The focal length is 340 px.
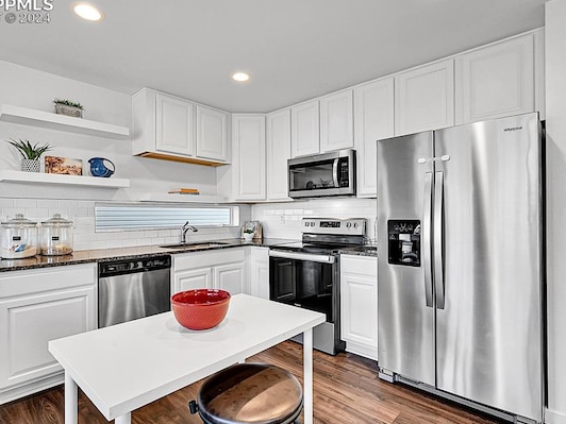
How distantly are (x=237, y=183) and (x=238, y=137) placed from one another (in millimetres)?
539

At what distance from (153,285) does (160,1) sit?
209 cm

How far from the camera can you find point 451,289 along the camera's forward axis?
2.18 m

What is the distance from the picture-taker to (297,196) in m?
3.65

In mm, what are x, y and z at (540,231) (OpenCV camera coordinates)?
(1392, 104, 1955)

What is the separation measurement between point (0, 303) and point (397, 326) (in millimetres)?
2599

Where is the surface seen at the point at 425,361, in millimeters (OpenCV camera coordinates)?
(920, 979, 2300)

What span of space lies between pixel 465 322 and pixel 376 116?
72.0 inches

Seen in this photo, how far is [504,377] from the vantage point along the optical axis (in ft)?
6.60

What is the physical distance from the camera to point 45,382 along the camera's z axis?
2281 millimetres

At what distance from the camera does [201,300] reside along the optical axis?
143 cm

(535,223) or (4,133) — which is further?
(4,133)

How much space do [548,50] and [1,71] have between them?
149 inches

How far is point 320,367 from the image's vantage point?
8.91 feet

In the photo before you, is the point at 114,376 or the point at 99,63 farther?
the point at 99,63

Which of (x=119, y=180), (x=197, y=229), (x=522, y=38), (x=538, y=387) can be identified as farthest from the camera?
(x=197, y=229)

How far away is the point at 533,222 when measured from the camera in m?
1.94

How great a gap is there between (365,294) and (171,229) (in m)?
2.13

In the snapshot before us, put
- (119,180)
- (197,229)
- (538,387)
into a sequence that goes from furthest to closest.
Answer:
(197,229)
(119,180)
(538,387)

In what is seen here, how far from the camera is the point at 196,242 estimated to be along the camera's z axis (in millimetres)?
3849

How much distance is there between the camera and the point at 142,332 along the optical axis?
50.0 inches

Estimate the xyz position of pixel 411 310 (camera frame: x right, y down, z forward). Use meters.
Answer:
(0.85, 0.66, 2.35)
